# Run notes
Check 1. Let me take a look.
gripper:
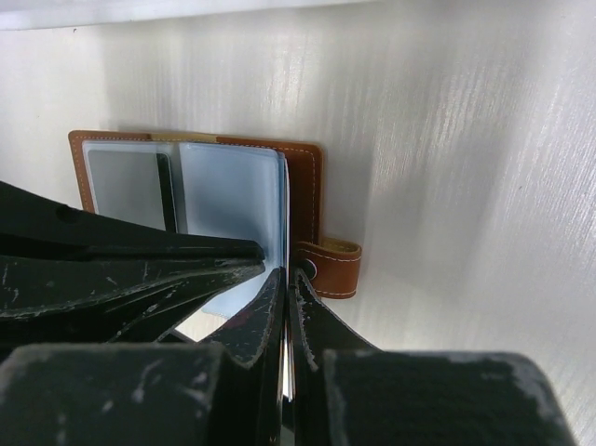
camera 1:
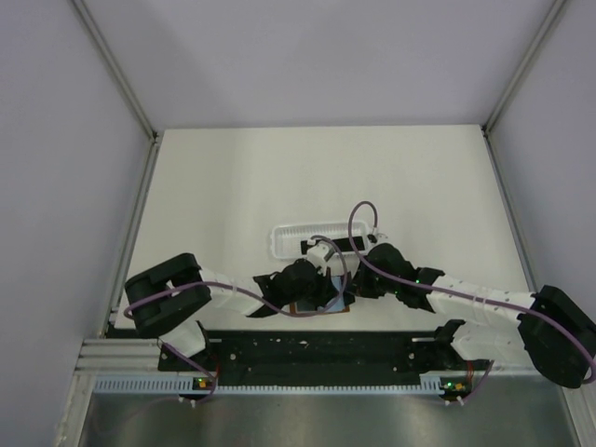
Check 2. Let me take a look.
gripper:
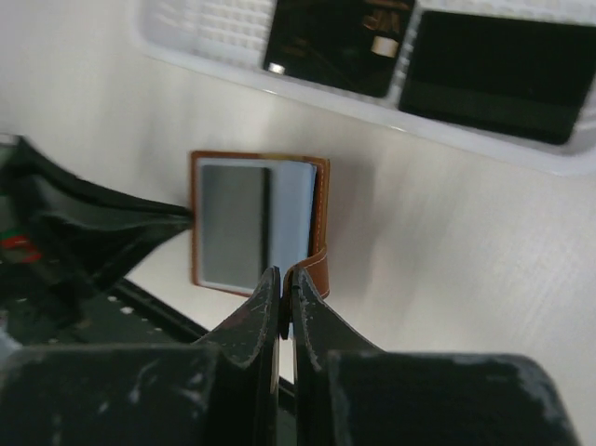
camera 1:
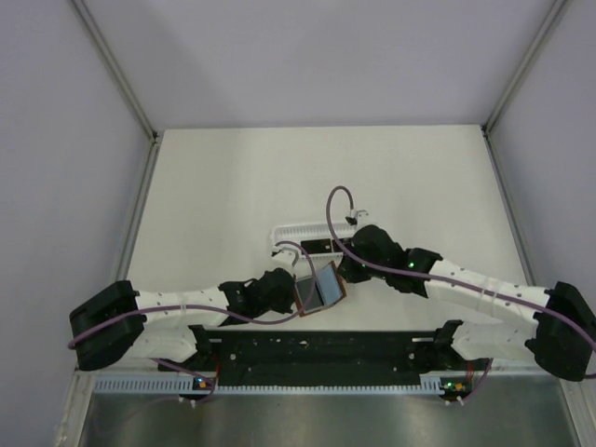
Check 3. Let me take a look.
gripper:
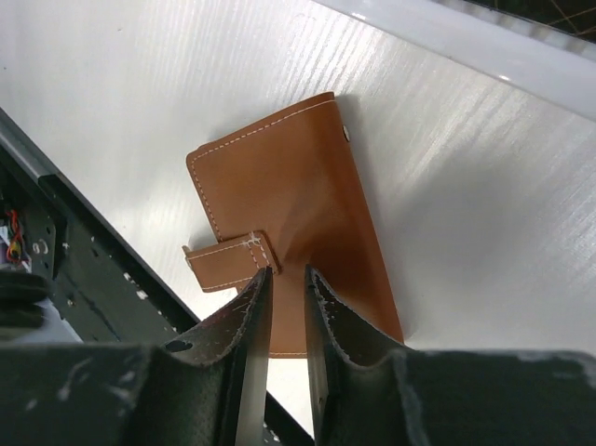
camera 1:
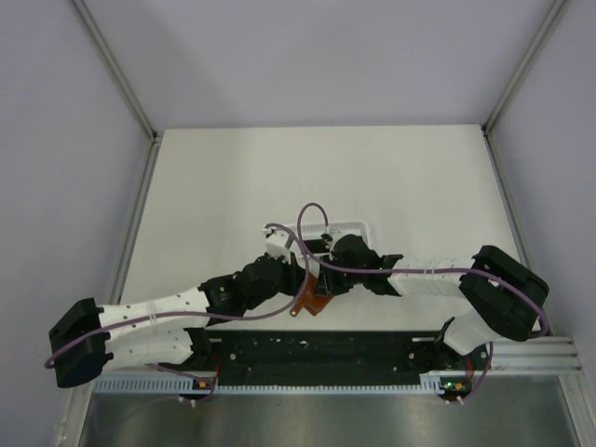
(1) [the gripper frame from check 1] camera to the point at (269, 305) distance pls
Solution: Depth: 10.1 cm.
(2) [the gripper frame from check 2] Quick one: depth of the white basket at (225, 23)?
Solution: It's roughly 24.2 cm from the lens.
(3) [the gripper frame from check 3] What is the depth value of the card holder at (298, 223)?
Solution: Roughly 14.5 cm from the viewpoint.
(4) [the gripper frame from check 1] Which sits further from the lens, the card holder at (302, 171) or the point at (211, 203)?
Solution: The point at (211, 203) is deeper.
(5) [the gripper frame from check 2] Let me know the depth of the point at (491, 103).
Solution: Estimated at 18.8 cm.
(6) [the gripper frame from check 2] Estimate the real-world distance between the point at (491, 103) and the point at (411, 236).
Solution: The distance is about 8.4 cm.
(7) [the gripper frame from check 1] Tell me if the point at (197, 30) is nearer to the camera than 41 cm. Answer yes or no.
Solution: Yes
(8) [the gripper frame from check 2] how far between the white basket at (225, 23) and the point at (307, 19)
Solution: Best guess: 6.0 cm.
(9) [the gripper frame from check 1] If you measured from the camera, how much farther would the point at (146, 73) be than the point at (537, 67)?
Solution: The point at (146, 73) is 8.8 cm farther back.
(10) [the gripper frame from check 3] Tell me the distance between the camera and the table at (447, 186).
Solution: 12.4 cm, roughly.
